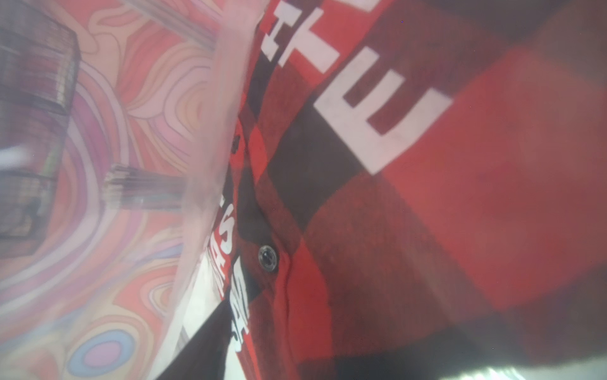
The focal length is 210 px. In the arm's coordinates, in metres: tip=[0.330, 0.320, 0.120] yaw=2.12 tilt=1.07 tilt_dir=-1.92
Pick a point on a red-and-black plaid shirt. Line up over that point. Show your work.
Red-and-black plaid shirt: pixel (365, 122)
Going straight down, the gripper lands at: (295, 311)
Offset right in the image ≈ 0.043 m
Offset up in the image ≈ 0.067 m
Image right, in the arm's axes = (cos(yaw), sin(yaw)) = (cos(2.12), sin(2.12)) = (-0.522, 0.853)
Image up, in the arm's axes = (-sin(yaw), cos(yaw)) = (-0.853, -0.522)
Move = offset right × image right + offset up × image up = 0.043 × (-0.522, 0.853) + 0.067 × (-0.853, -0.522) = (-0.080, 0.002) m
Target = tip + move = (0.330, 0.320) + (-0.080, 0.002) = (0.250, 0.322) m
Distance to move = √((-0.080)² + 0.002²) = 0.080 m
Lined up to begin with (within 0.02 m)? 0.080 ≥ 0.02, so no
